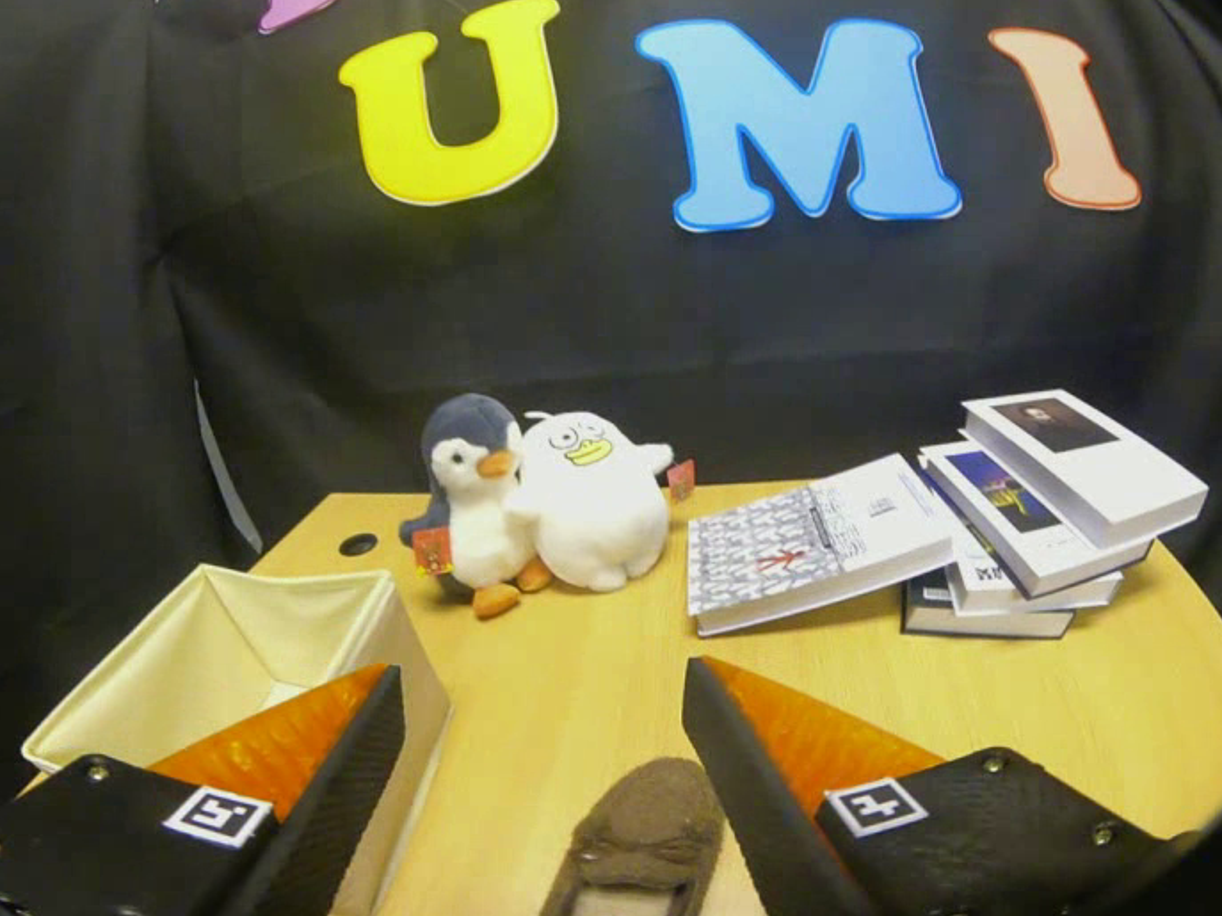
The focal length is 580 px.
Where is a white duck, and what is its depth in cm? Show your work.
Position in the image: (594, 497)
Edge pixels: (516, 483), (669, 521)
Apparent span = √((669 - 516)² + (521 - 483)²) = 158 px
Real span ≈ 16.2 cm
Depth = focal length · real span / apparent span = 580 · 16.2 / 158 = 59.5 cm
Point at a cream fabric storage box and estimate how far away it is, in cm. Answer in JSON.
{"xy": [239, 653], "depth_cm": 41.6}
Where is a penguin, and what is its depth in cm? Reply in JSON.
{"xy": [474, 502], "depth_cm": 56.3}
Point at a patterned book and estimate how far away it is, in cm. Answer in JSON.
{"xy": [811, 546], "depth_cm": 48.8}
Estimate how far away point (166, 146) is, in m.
0.727
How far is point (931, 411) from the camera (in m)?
0.612
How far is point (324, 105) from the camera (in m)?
0.650
